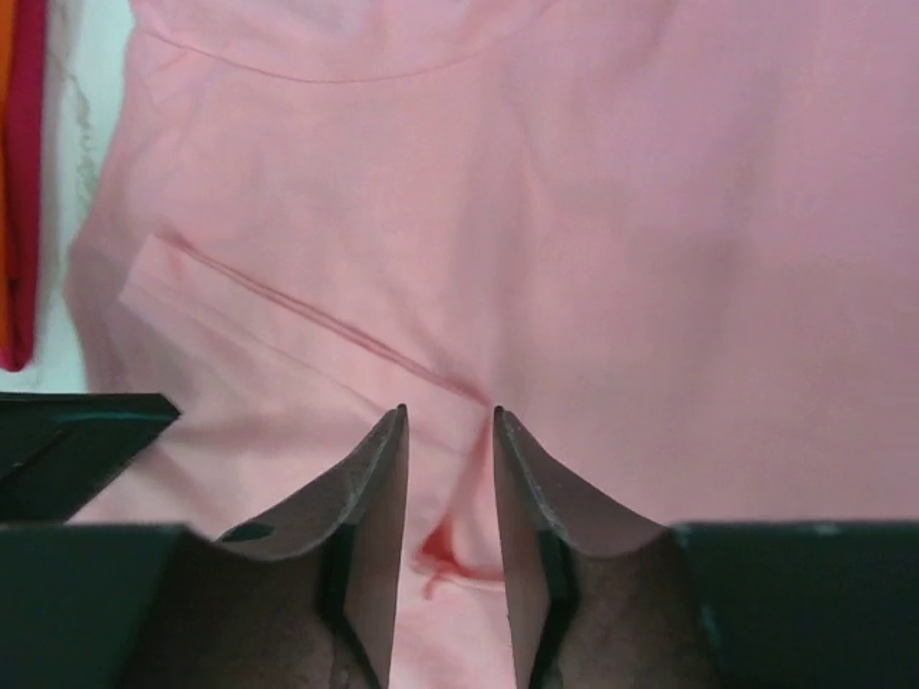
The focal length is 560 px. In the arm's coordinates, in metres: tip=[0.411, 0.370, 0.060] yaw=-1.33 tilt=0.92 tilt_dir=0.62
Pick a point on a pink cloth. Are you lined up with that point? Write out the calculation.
Pink cloth: at (623, 223)
Going straight down, the gripper lands at: (506, 404)
Gap right in the picture ≈ 0.039 m
Gap up in the picture ≈ 0.056 m
Picture right, in the arm's axes = (cos(yaw), sin(yaw)) = (cos(-1.33), sin(-1.33)) = (0.238, -0.971)
Picture up, in the arm's axes = (-sin(yaw), cos(yaw)) = (0.971, 0.238)
Move = gap right × picture right + gap up × picture up = 0.039 × (0.238, -0.971) + 0.056 × (0.971, 0.238) = (0.064, -0.025) m
New position = tip + move = (0.411, 0.370) + (0.064, -0.025) = (0.475, 0.345) m
Length of the move = √(0.064² + (-0.025)²) = 0.069 m
Lined up (within 0.02 m)? 0.069 ≥ 0.02, so no
